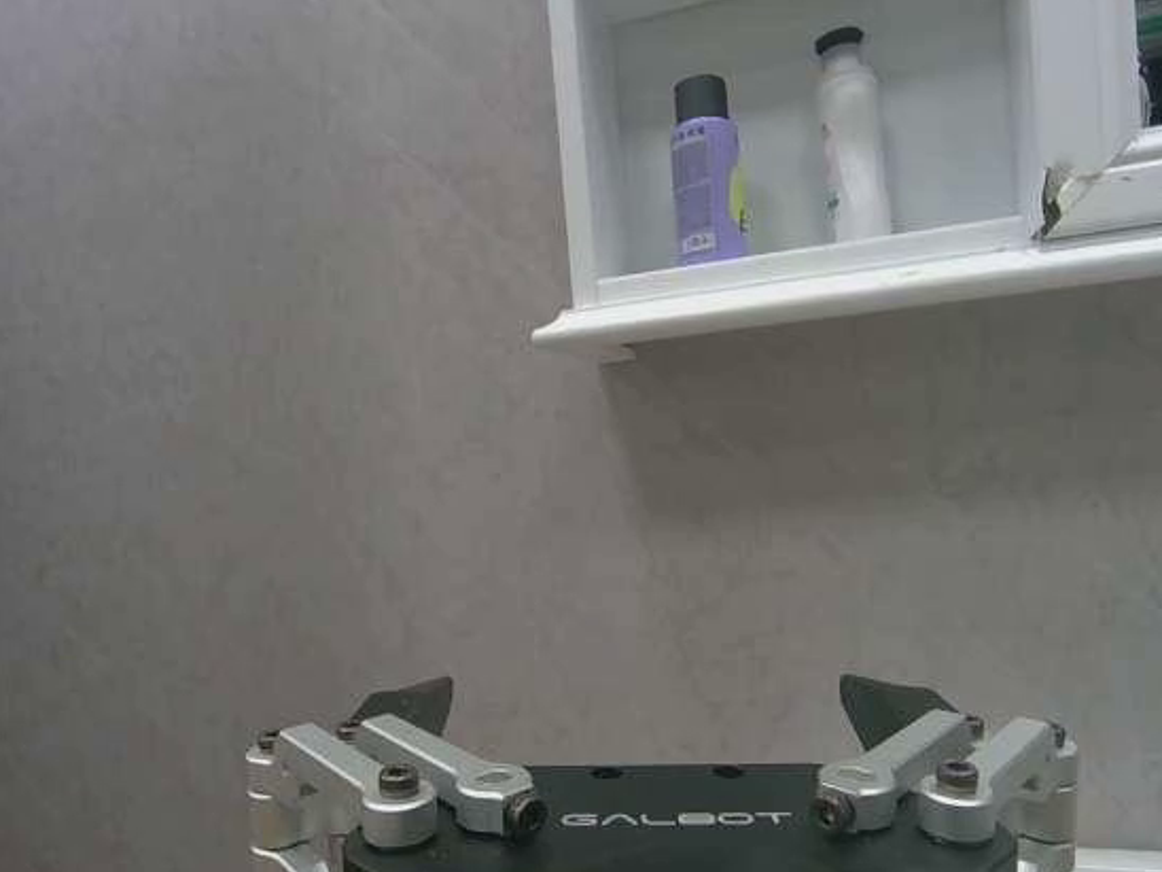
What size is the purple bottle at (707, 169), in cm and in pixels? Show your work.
Real span ~ 11.3 cm
Edge pixels: (700, 77), (715, 259)
Span in pixels = sqrt((715 - 700)**2 + (259 - 77)**2) = 183 px
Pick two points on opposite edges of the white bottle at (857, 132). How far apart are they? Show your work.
Real span ~ 3.5 cm
Edge pixels: (823, 136), (880, 131)
Span in pixels = sqrt((880 - 823)**2 + (136 - 131)**2) = 57 px
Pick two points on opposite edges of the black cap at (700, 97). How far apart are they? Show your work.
Real span ~ 3.1 cm
Edge pixels: (675, 101), (725, 94)
Span in pixels = sqrt((725 - 675)**2 + (101 - 94)**2) = 50 px
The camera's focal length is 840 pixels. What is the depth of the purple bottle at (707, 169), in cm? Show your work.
Distance from the camera = focal length * real span / span in pixels = 840 * 11.3 / 183 = 51.9 cm
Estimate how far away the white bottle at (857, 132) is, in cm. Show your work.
Distance from the camera = focal length * real span / span in pixels = 840 * 3.5 / 57 = 51.6 cm
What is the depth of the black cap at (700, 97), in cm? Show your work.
Distance from the camera = focal length * real span / span in pixels = 840 * 3.1 / 50 = 52.1 cm
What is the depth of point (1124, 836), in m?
0.545
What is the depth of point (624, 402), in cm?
62.6
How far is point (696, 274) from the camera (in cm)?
50.2
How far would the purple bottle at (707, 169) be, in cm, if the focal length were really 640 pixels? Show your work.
Distance from the camera = focal length * real span / span in pixels = 640 * 11.3 / 183 = 39.5 cm
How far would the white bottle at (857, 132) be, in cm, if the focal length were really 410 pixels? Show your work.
Distance from the camera = focal length * real span / span in pixels = 410 * 3.5 / 57 = 25.2 cm
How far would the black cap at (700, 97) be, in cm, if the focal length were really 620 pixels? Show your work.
Distance from the camera = focal length * real span / span in pixels = 620 * 3.1 / 50 = 38.4 cm
